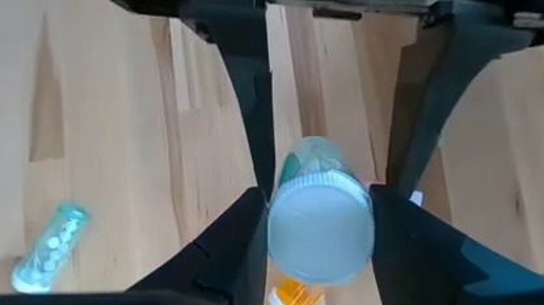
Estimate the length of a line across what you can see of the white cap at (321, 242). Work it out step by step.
Physical span ≈ 2.6 cm
Edge pixels: (321, 172), (321, 284)
Span in the image = 284 − 172 = 112 px
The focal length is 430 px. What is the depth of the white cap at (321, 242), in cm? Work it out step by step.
Distance = focal length × physical span / span in the image = 430 × 2.6 / 112 = 10.0 cm
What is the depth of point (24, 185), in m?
0.323
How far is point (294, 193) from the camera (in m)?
0.094
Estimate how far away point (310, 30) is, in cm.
29.7
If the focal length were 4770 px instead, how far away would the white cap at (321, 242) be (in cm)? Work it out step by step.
Distance = focal length × physical span / span in the image = 4770 × 2.6 / 112 = 110.7 cm
